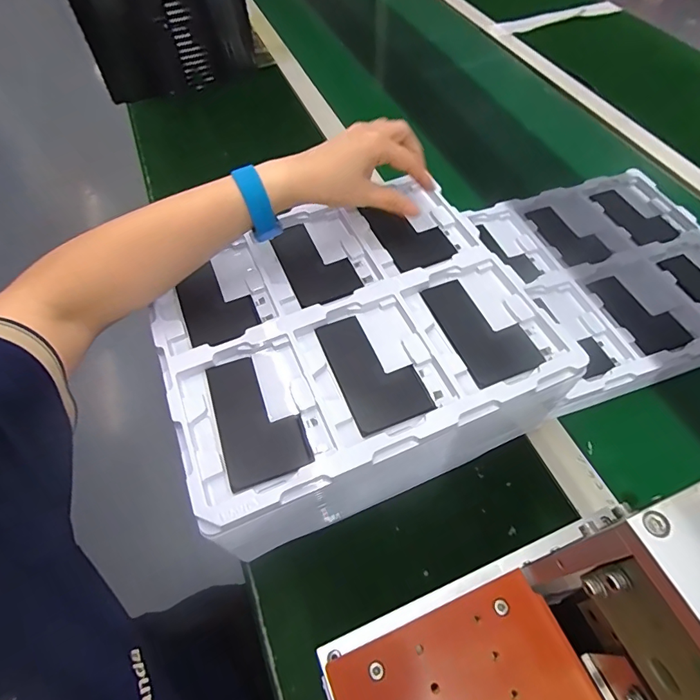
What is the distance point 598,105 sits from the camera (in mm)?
805

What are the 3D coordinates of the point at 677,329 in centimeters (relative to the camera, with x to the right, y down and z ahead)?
(35.4, -2.2, 48.1)

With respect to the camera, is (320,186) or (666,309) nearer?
(320,186)

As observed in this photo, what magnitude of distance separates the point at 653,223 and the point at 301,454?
550 mm

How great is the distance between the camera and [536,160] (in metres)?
0.784

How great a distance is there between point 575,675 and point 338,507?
191mm

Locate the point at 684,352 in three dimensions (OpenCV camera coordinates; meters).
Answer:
(0.344, 0.003, 0.457)

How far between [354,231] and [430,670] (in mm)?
364

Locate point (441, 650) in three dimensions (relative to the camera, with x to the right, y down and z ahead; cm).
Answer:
(5.5, 18.0, 26.6)

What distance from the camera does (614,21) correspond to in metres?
0.945

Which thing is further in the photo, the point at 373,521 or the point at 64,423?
the point at 373,521

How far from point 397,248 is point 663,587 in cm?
35.5

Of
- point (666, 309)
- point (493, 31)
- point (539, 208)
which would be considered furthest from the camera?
point (493, 31)

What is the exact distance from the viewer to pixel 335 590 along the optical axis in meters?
0.386

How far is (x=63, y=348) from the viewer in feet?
1.112

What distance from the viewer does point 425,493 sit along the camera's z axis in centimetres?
42.4

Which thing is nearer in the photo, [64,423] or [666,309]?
[64,423]

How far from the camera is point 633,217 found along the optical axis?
585 mm

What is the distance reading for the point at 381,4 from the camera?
1275mm

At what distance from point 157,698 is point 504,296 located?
1.219 feet

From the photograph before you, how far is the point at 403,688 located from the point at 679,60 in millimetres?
1099

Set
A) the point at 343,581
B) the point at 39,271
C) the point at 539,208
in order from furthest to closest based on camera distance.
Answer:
1. the point at 539,208
2. the point at 343,581
3. the point at 39,271

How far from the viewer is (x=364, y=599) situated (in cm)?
38.3
